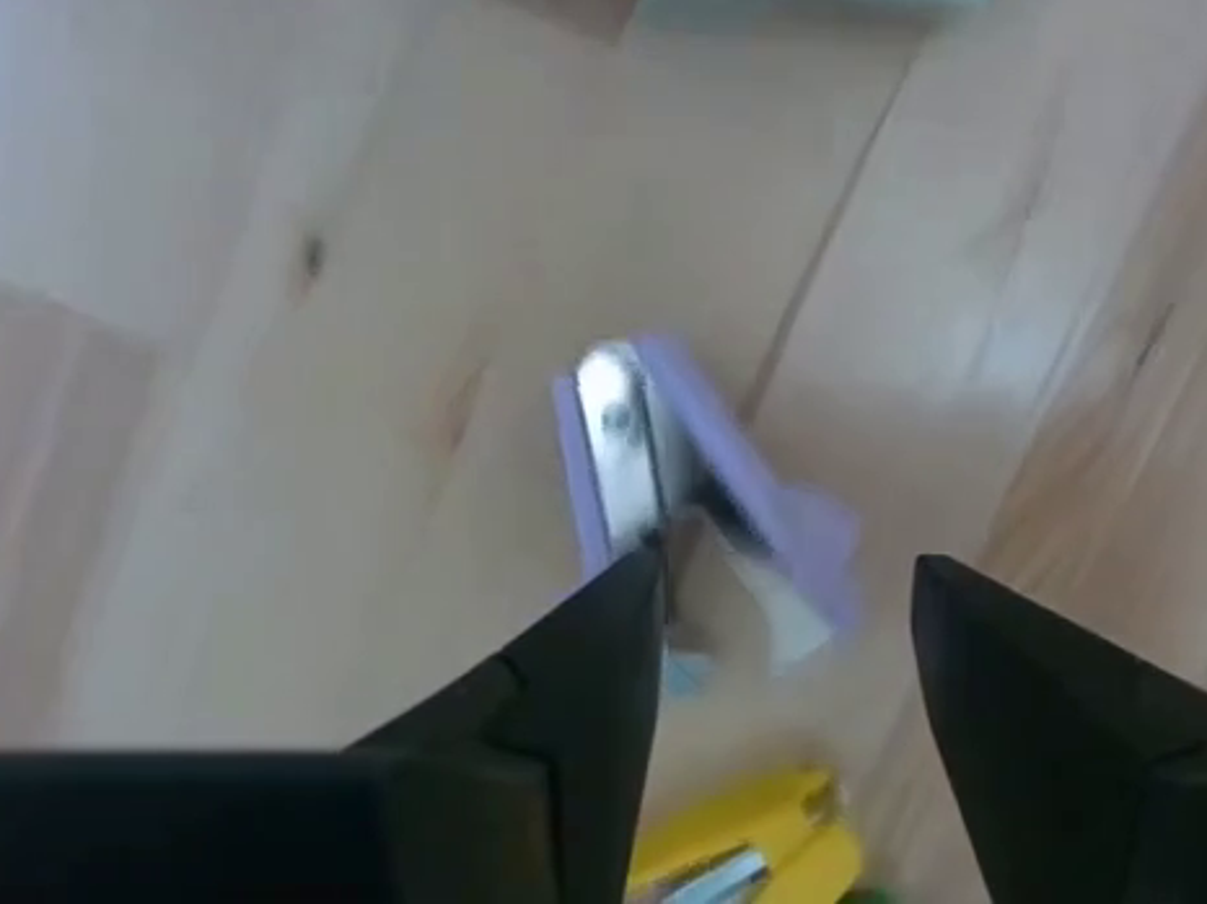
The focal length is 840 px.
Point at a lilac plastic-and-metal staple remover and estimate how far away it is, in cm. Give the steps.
Location: (661, 454)
Edge pixels: (554, 382), (818, 646)
Apparent span = √((818 − 554)² + (646 − 382)²) = 373 px
True span ≈ 6.2 cm
Distance = focal length × true span ÷ apparent span = 840 × 6.2 ÷ 373 = 14.0 cm
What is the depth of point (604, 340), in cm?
13.9
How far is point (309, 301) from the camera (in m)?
0.140
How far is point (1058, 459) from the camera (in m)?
0.138
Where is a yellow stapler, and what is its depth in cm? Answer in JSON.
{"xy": [757, 848], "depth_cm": 13.4}
